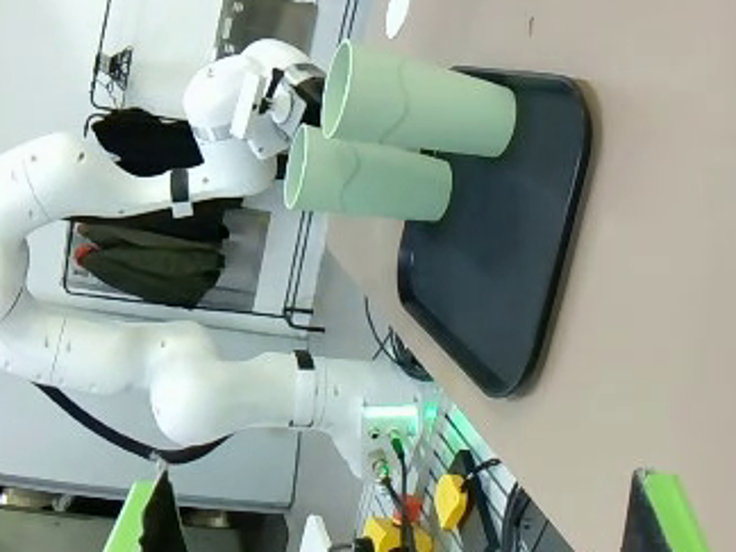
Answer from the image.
<question>Could you estimate how far pixel [589, 544] is from the camera?</question>
<answer>It's about 51.9 cm away.</answer>
<question>Pixel [503, 373] — depth?</question>
<answer>Estimated at 66.1 cm.</answer>
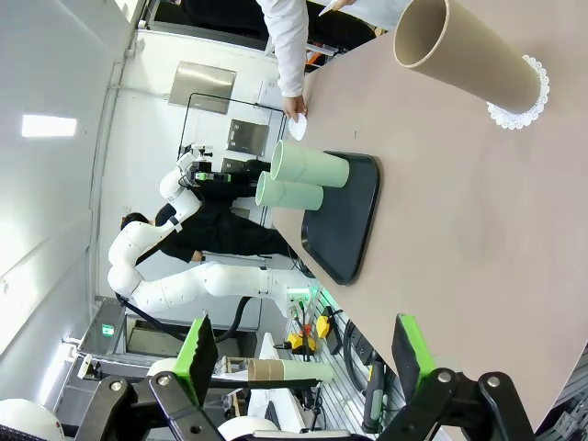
<question>Could you estimate how far the brown cup at [469, 50] is from the camera?</question>
<answer>It's about 23.1 cm away.</answer>
<question>Pixel [107, 84] — depth?</question>
<answer>Estimated at 338.6 cm.</answer>
